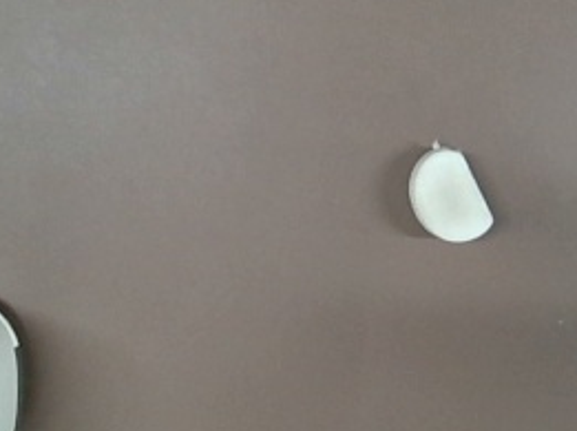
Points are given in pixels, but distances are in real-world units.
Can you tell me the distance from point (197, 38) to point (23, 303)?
0.717 feet

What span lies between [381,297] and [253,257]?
0.09 meters

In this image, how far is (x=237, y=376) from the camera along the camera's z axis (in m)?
0.60

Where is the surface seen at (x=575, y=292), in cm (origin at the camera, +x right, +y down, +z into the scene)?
(20.0, 5.4, 59.2)

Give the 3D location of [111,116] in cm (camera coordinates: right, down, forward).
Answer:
(-12.0, -6.8, 58.3)

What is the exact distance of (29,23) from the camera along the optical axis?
57.7 centimetres

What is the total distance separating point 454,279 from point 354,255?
7.1 cm

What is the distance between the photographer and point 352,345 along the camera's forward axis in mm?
597

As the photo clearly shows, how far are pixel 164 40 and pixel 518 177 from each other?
258 mm

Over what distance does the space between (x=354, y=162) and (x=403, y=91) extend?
0.191ft

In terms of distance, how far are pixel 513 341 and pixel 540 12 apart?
227 millimetres

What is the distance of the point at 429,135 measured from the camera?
582 mm

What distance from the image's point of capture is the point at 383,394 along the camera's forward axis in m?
0.60

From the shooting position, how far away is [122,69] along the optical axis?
22.83 inches

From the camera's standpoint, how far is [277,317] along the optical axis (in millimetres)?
596

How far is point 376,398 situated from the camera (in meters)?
0.60

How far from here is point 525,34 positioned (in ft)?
1.89

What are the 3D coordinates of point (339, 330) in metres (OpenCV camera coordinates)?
(0.036, 0.080, 0.596)
